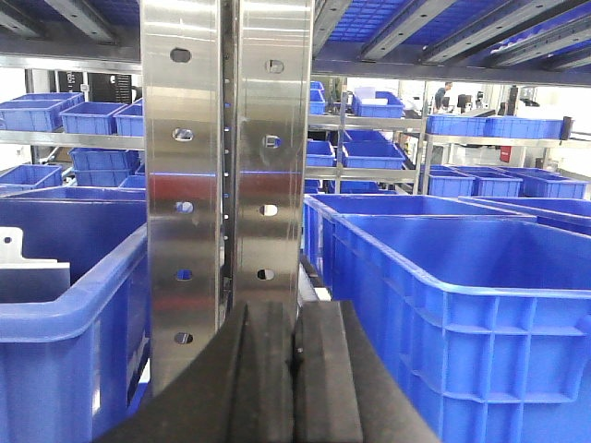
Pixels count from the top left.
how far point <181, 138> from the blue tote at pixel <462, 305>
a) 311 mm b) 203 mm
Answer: b
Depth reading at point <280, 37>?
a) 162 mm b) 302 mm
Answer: b
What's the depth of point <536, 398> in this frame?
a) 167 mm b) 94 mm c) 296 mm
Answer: c
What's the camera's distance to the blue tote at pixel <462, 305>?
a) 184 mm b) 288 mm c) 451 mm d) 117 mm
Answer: b
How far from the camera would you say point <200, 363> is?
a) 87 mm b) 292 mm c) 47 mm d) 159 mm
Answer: a
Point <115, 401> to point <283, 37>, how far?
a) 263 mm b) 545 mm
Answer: a
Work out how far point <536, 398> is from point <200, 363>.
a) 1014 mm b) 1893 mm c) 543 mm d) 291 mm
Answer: d
